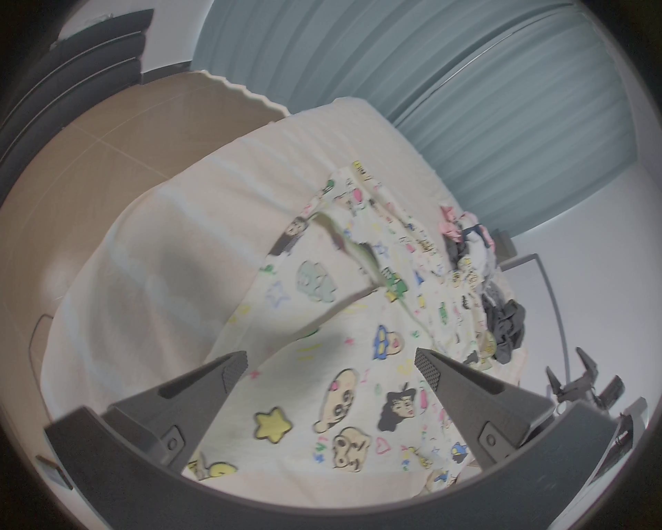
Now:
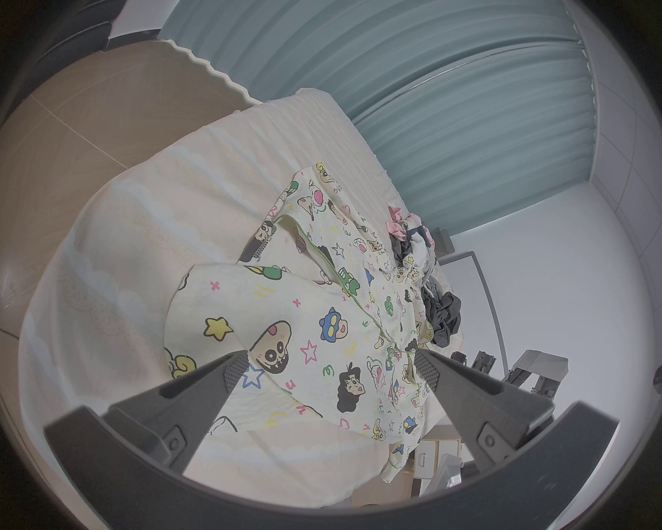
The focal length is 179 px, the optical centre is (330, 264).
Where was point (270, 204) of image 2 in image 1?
[304, 202]
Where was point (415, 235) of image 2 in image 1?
[471, 234]
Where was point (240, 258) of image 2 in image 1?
[270, 252]
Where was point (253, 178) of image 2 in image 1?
[287, 178]
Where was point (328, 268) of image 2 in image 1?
[370, 268]
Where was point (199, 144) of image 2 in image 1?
[233, 152]
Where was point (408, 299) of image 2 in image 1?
[465, 306]
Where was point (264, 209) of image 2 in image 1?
[298, 206]
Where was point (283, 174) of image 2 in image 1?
[318, 174]
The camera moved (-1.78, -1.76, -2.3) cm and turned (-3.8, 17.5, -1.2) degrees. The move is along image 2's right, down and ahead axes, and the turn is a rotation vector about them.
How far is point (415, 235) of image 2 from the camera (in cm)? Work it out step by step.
Same point in image 1: (471, 234)
Lens distortion: too large to triangulate
Depth by eye ~ 61.0 cm
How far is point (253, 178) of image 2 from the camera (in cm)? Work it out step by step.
Same point in image 1: (287, 178)
Lens distortion: too large to triangulate
Depth by eye ~ 21.3 cm
